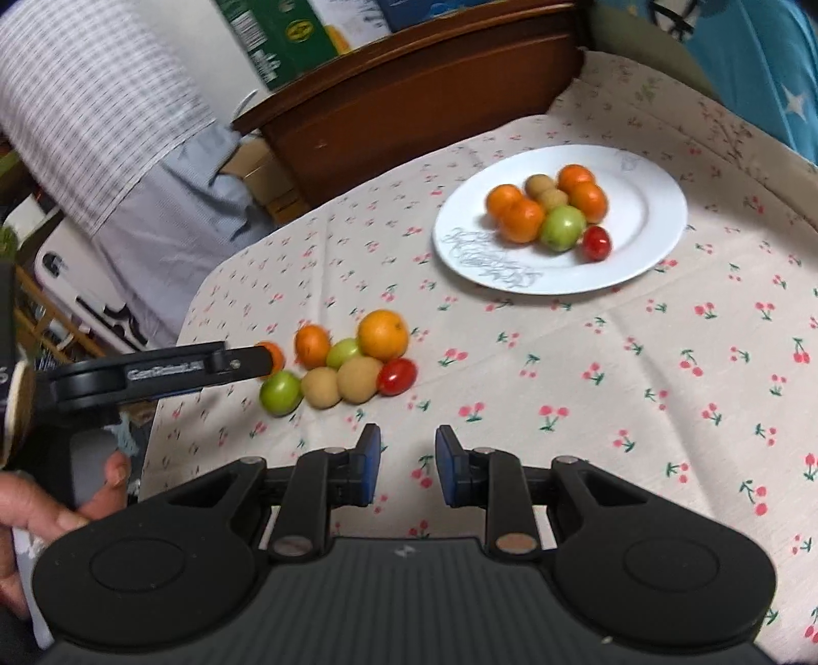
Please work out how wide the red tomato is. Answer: 2.2 cm
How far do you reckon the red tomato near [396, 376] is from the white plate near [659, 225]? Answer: 20.6 cm
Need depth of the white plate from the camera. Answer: 21.0 cm
